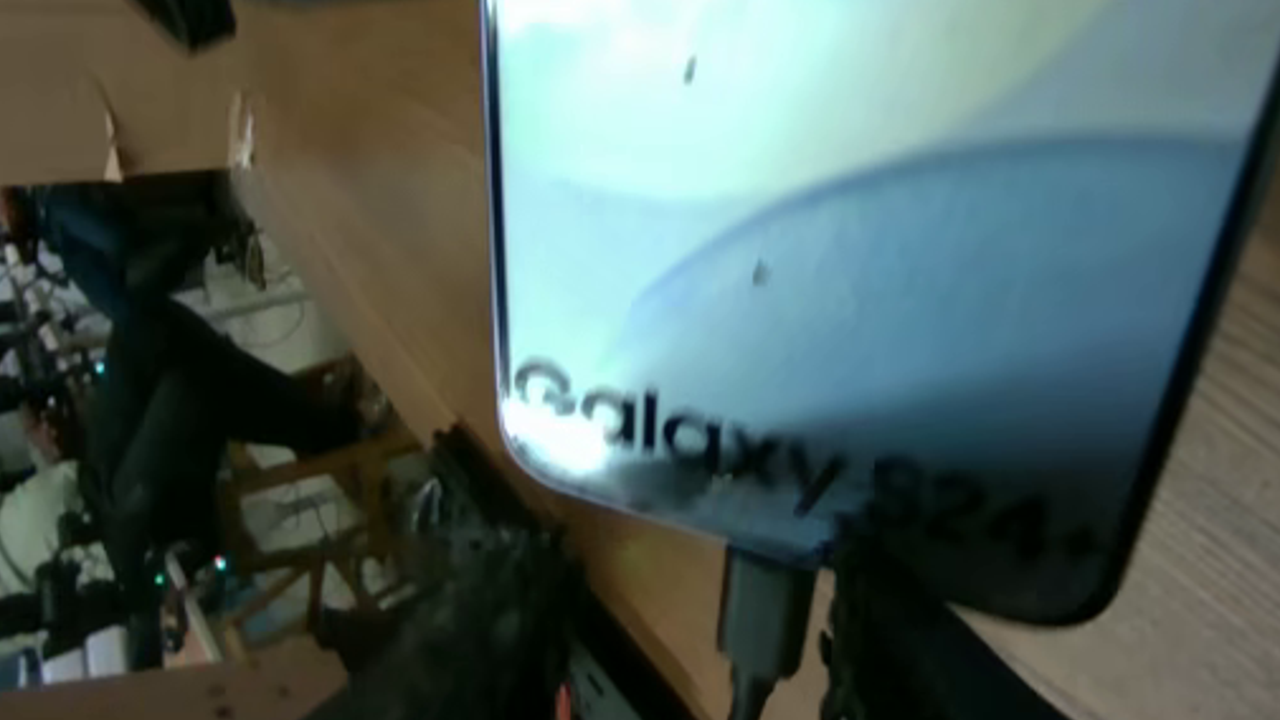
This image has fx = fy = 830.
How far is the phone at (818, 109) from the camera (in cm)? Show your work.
Actual span ≈ 7.5 cm
Edge pixels: (487, 7), (1240, 239)
Span in pixels = √((1240 - 487)² + (239 - 7)²) = 788 px
Depth = focal length × actual span / span in pixels = 830 × 7.5 / 788 = 7.9 cm
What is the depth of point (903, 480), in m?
0.088
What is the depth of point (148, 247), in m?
2.585
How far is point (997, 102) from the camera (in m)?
0.072
